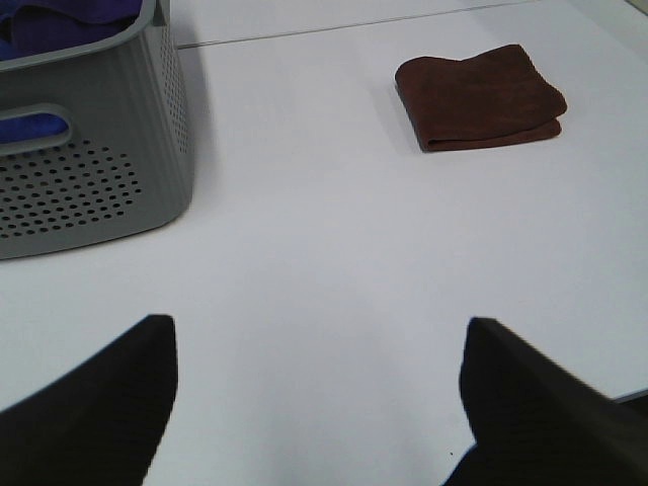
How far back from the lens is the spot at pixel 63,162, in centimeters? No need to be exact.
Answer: 38 centimeters from the camera.
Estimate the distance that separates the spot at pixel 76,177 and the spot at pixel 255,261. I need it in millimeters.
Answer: approx 160 millimeters
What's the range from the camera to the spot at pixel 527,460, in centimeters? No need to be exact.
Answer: Approximately 9 centimeters.
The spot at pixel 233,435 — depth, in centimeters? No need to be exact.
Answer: About 35 centimeters from the camera.
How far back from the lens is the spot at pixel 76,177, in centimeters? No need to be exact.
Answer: 39 centimeters from the camera.
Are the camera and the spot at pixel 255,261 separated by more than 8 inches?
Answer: yep
